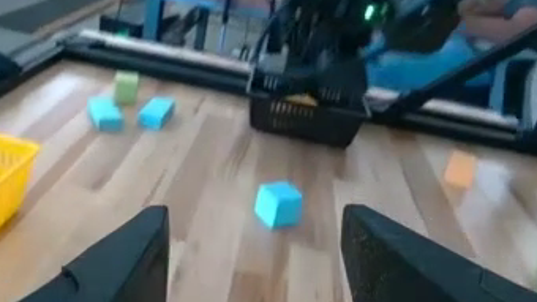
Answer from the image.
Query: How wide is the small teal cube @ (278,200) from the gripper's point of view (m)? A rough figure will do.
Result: Close to 0.04 m.
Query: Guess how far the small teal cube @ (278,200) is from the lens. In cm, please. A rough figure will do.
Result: Its depth is about 47 cm.
